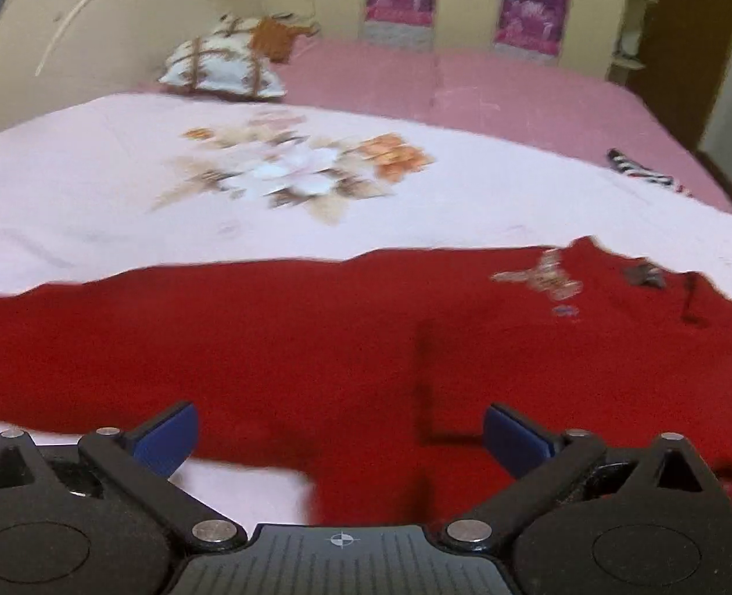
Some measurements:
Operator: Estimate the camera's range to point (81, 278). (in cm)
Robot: It's about 25.2 centimeters away.
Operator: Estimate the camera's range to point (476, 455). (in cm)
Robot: It's about 18.3 centimeters away.
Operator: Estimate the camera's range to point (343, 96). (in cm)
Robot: It's about 124.3 centimeters away.
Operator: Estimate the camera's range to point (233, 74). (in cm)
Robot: It's about 109.5 centimeters away.
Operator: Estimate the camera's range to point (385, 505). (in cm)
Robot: It's about 16.5 centimeters away.
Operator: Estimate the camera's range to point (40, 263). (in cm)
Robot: It's about 25.8 centimeters away.
